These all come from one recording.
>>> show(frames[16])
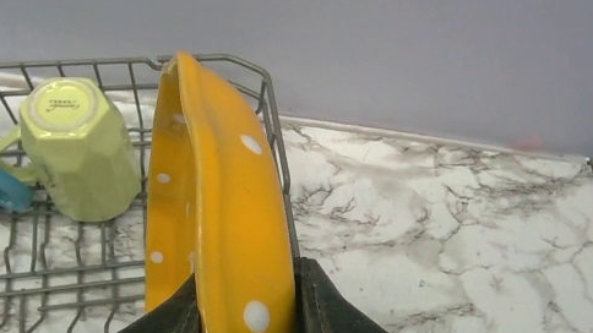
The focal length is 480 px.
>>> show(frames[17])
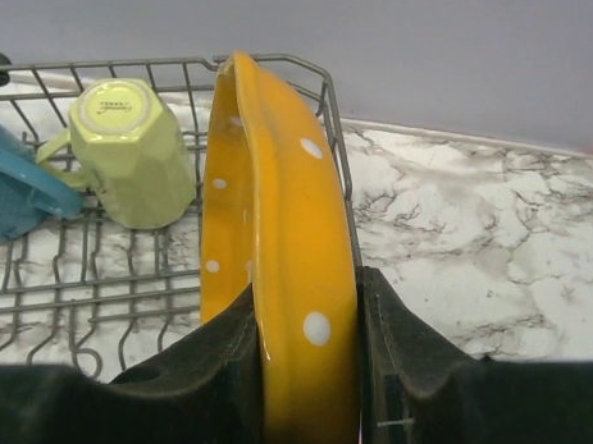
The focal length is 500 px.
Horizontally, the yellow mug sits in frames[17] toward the left.
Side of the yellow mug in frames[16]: left.
